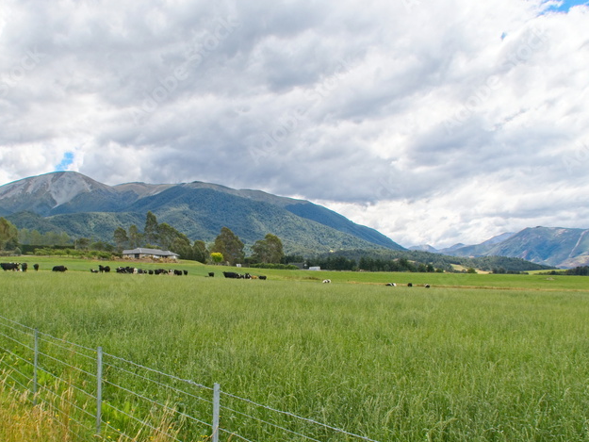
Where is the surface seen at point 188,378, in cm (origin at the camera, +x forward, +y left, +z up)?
(668, 170, -250)

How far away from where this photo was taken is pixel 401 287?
45045 mm

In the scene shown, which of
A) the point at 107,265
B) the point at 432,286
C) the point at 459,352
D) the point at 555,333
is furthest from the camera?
the point at 107,265

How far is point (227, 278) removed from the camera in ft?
175

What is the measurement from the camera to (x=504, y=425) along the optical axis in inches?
217

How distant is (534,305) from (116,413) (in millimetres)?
24328

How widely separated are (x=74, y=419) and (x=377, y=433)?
3.70m

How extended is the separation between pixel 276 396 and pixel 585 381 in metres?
5.10

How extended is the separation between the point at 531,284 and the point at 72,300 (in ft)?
217

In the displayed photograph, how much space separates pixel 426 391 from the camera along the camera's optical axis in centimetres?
625

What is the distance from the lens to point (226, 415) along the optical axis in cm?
556

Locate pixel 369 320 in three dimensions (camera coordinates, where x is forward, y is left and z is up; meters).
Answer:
(13.80, -2.24, -3.12)

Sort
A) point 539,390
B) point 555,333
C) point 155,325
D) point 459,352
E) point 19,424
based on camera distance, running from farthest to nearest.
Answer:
point 555,333 > point 155,325 > point 459,352 > point 539,390 > point 19,424

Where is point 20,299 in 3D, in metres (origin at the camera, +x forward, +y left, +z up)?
(15.63, 10.60, -3.05)

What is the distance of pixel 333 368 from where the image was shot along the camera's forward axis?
7524 millimetres

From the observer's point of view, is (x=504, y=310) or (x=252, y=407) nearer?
(x=252, y=407)

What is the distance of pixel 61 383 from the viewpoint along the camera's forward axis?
6626 millimetres

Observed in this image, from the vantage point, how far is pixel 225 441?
4934mm

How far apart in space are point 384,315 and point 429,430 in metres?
11.0

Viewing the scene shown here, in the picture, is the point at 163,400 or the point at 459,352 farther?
the point at 459,352

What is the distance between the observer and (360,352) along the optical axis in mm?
8655

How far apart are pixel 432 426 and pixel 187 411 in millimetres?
3081

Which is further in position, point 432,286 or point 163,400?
point 432,286
